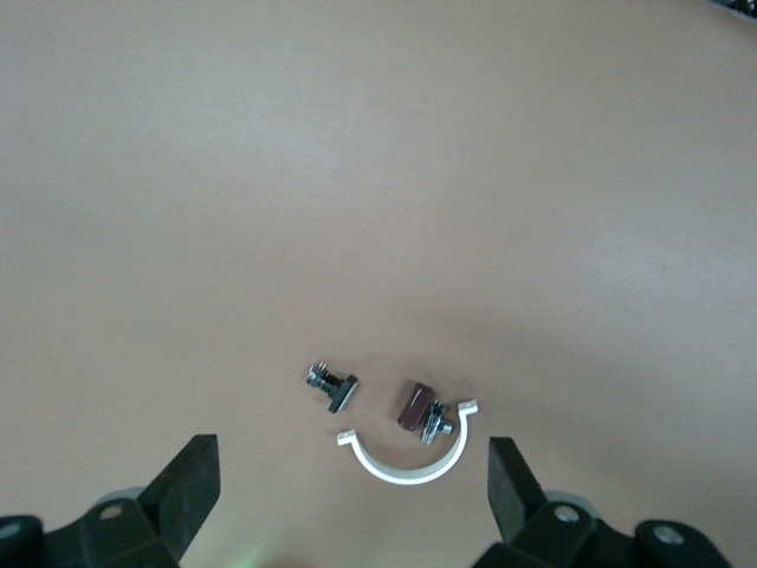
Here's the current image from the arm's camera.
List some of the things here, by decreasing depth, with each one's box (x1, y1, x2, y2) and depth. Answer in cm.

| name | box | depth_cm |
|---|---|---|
| white curved handle | [337, 400, 478, 485] | 64.3 |
| black metal knob | [306, 362, 358, 413] | 62.5 |

